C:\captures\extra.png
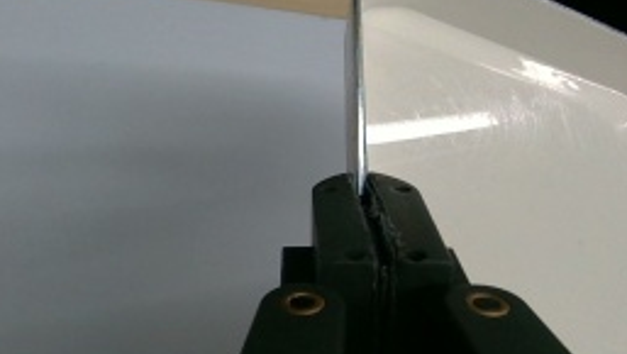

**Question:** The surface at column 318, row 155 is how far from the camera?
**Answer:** 29.9 cm from the camera.

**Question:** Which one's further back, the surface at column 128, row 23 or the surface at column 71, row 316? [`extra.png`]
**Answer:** The surface at column 128, row 23.

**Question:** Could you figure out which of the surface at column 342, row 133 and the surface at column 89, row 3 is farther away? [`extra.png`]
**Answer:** The surface at column 342, row 133.

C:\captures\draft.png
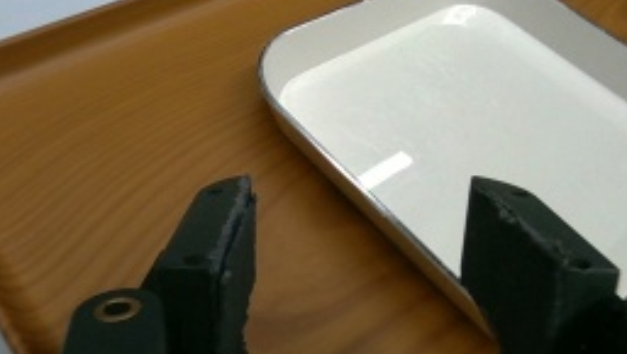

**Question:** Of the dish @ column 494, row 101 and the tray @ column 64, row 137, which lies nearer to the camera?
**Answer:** Should be the tray.

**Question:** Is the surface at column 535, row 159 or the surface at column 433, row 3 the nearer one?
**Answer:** It's the surface at column 535, row 159.

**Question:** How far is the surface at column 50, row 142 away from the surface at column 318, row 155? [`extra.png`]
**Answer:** approx 13.7 cm

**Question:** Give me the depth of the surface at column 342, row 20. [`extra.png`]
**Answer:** About 38.8 cm from the camera.

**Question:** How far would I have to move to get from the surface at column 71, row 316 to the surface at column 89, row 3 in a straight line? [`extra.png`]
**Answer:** The distance is about 16.2 cm.

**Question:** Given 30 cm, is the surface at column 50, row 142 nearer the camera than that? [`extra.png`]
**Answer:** yes

